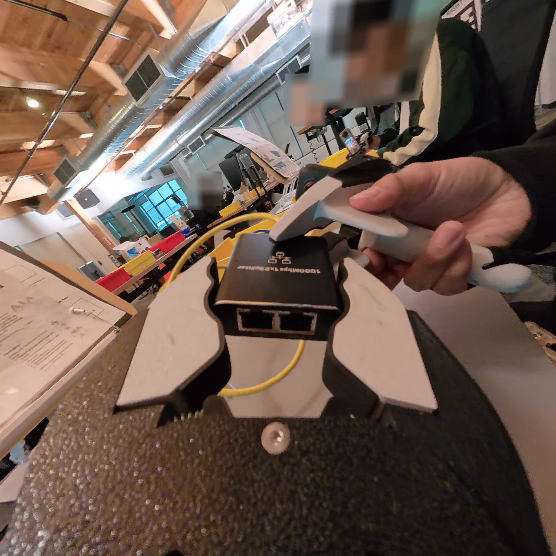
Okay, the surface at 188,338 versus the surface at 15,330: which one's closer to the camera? the surface at 188,338
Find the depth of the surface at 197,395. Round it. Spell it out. seven centimetres
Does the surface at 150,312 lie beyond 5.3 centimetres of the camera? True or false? true
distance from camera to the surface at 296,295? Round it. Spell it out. nine centimetres
